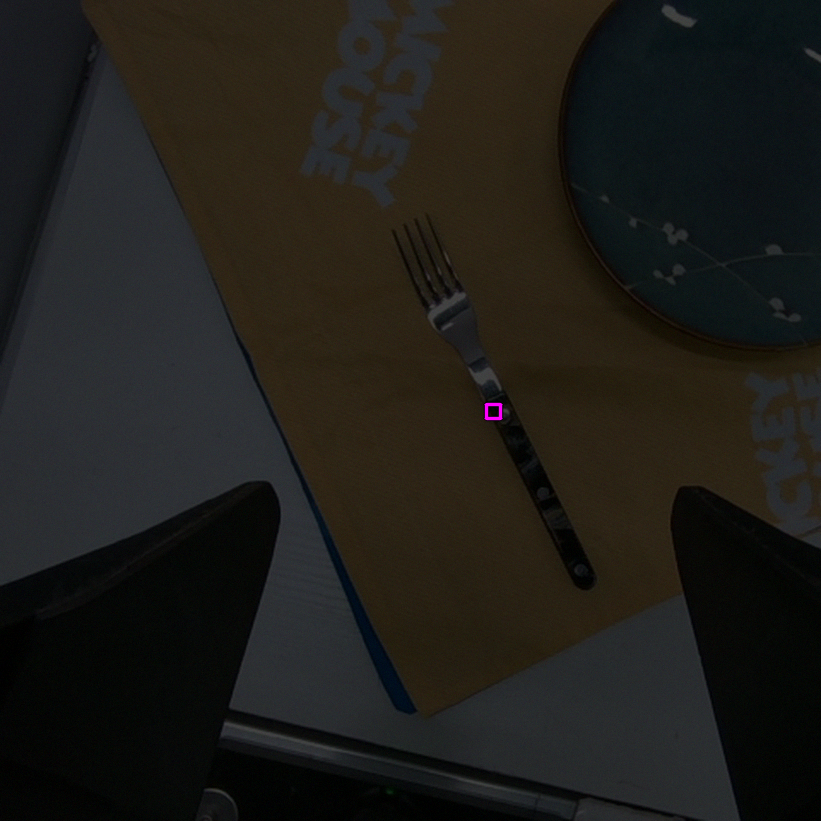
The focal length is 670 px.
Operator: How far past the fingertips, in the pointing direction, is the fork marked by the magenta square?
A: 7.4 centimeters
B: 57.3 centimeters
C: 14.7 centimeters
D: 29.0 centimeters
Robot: C
